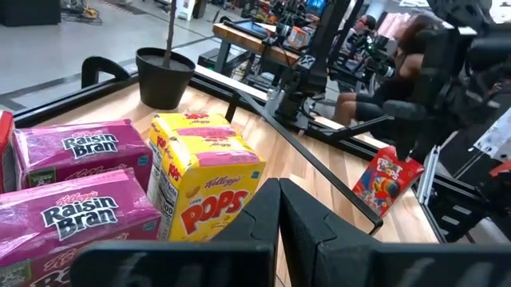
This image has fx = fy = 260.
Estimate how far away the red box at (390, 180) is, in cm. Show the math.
Actual size ≈ 7.9 cm
Edges: (370, 163), (403, 192)
Size in the image = √((403 − 370)² + (192 − 163)²) = 44 px
Distance = focal length × actual size ÷ size in the image = 260 × 7.9 ÷ 44 = 46.7 cm
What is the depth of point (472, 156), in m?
3.162
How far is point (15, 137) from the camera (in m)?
0.155
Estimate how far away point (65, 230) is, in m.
0.117
